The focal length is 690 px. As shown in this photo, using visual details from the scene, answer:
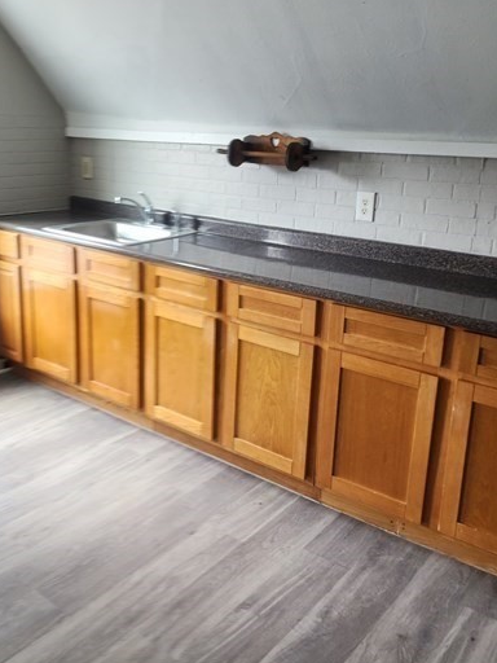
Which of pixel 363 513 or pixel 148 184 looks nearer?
pixel 363 513

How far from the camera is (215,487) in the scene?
277 cm

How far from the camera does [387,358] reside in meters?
2.33

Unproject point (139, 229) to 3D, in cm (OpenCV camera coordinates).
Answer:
(-58, -54, 360)

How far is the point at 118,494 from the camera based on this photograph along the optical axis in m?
2.68

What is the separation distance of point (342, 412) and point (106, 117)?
219cm

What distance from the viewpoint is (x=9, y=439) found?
3.07 metres

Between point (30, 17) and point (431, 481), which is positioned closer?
point (431, 481)

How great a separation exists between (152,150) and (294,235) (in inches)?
39.0

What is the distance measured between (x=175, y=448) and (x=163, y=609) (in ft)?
3.34

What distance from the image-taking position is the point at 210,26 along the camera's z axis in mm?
2707

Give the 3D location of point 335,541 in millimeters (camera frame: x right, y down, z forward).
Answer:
(303, 733, 2470)

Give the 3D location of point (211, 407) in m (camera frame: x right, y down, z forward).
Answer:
(-0.15, 0.31, 2.86)

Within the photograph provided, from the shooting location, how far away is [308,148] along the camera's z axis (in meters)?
2.96

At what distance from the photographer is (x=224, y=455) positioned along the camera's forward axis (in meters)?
2.96

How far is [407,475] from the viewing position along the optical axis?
2392 millimetres

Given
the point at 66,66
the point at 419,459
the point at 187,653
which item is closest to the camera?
the point at 187,653

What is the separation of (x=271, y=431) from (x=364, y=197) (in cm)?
105

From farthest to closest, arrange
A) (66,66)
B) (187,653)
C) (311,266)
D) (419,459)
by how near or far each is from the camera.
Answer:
(66,66) → (311,266) → (419,459) → (187,653)

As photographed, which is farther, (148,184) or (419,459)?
(148,184)

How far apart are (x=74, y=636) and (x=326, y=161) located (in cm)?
207

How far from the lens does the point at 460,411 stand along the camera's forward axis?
2223 mm

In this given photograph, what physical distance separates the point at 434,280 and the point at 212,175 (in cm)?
129
